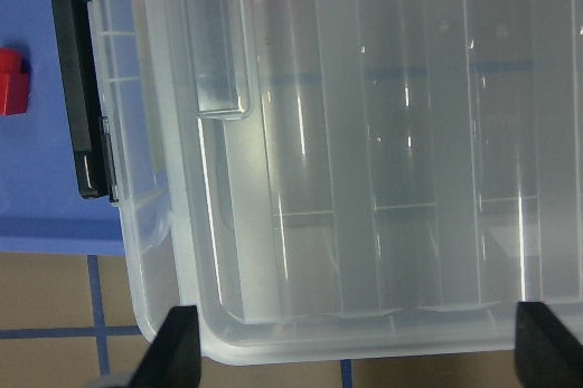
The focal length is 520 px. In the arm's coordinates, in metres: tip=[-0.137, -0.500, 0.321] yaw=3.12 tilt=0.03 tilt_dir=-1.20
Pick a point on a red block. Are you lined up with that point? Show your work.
Red block: pixel (0, 84)
Spot straight below the gripper: (334, 159)
Offset right in the image ~ -0.289 m
Offset up in the image ~ 0.077 m
Image right, in the arm's axes = (cos(yaw), sin(yaw)) = (cos(3.12), sin(3.12)) = (-1.000, 0.022)
Image up, in the arm's axes = (-sin(yaw), cos(yaw)) = (-0.022, -1.000)
Move = offset right * image right + offset up * image up = -0.289 * (-1.000, 0.022) + 0.077 * (-0.022, -1.000) = (0.287, -0.083) m
Target = tip + move = (-0.137, -0.500) + (0.287, -0.083) = (0.150, -0.583) m
Distance to move = sqrt(0.287**2 + (-0.083)**2) = 0.299 m
Lined up (within 0.02 m)? 0.299 >= 0.02, so no
